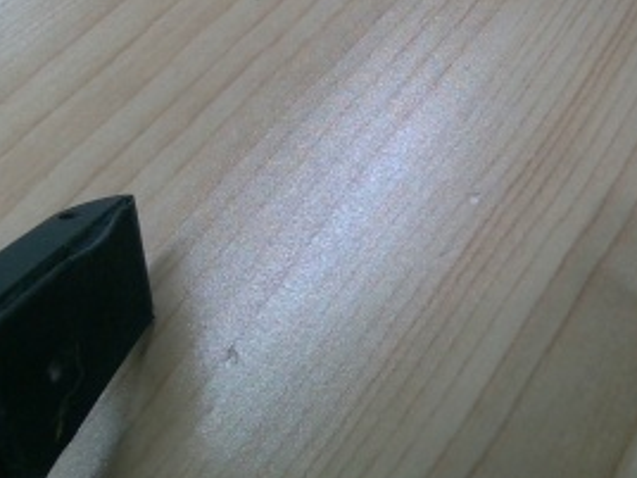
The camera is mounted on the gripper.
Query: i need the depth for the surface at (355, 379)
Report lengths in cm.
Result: 9.3 centimetres
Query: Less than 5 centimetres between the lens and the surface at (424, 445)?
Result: No
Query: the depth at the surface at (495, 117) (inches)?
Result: 4.3 inches
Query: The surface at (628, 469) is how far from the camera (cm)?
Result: 8.4 centimetres
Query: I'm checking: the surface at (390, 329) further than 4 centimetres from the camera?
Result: Yes
